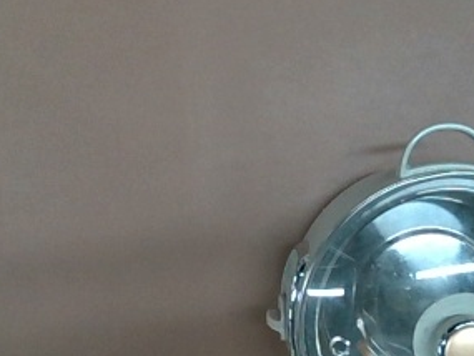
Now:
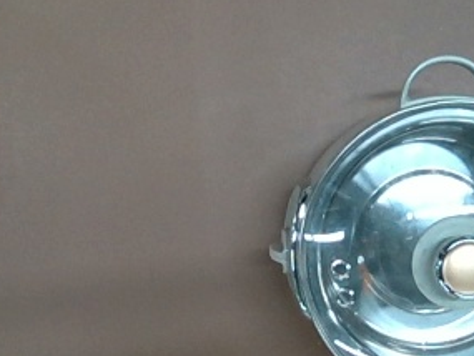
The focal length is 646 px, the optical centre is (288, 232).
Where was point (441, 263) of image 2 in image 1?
[444, 344]
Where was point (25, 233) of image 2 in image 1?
[16, 291]
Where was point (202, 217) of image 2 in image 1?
[197, 274]
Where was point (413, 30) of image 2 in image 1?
[411, 83]
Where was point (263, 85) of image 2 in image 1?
[258, 140]
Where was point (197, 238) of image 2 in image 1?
[192, 295]
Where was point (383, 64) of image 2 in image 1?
[381, 117]
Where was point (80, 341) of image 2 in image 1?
out of view
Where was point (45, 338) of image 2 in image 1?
out of view
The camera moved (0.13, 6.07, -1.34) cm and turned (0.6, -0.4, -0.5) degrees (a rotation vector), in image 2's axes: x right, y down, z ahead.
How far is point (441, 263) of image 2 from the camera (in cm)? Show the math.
In image 1: (444, 344)
Lens distortion: small
With the camera's turn undone = (444, 344) rotated by (-0.6, 0.4, 0.5) degrees = (448, 353)
Parallax in y = 353 - 263 = 90 px
Pixels from centre = 353 - 232 = 121 px
Depth = (focal length * move down - pixels from centre * move ahead) / parallax = (646 * 6.07 - 121 * (-1.34)) / 90 = (3921.22 - (-162.14)) / 90 = 4083.36 / 90 = 45.4 cm
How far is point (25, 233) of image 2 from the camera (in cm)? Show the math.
In image 1: (16, 291)
Lens distortion: small
With the camera's turn undone = (16, 291) rotated by (-0.6, 0.4, 0.5) degrees = (20, 295)
Parallax in y = 295 - 233 = 62 px
Pixels from centre = 295 - 232 = 63 px
Depth = (focal length * move down - pixels from centre * move ahead) / parallax = (646 * 6.07 - 63 * (-1.34)) / 62 = (3921.22 - (-84.42)) / 62 = 4005.64 / 62 = 64.6 cm
